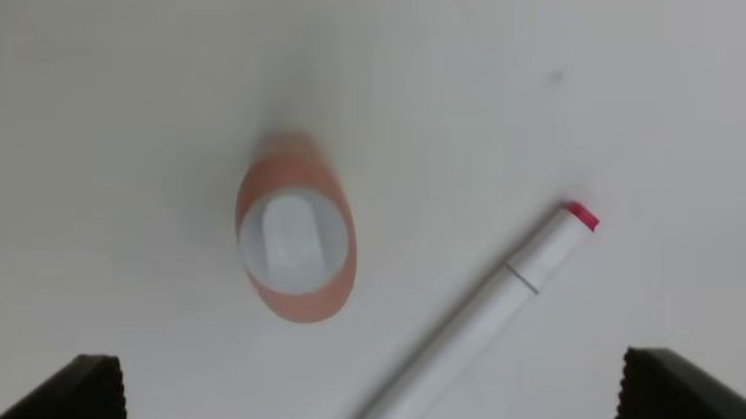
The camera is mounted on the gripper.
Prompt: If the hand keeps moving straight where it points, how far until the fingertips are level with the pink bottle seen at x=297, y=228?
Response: 54mm

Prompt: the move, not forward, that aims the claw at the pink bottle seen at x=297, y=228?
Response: 14mm to the left and 1mm up

